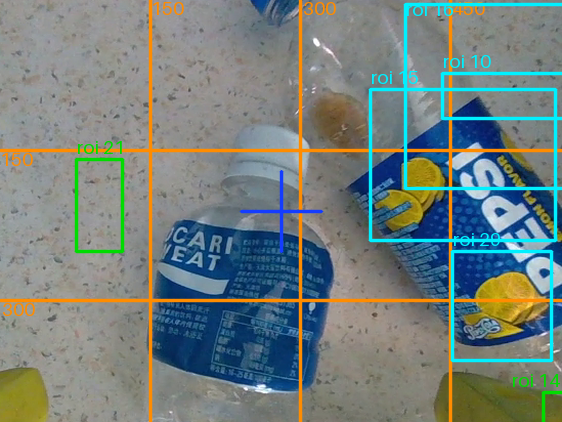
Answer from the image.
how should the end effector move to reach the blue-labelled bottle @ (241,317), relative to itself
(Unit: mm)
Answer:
Right: 0 mm, up: 0 mm, forward: 28 mm
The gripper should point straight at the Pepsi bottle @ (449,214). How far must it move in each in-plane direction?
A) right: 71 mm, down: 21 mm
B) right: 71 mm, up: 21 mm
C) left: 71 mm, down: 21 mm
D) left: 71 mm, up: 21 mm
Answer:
B
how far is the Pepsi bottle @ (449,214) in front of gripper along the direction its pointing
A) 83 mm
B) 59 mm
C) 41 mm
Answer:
B
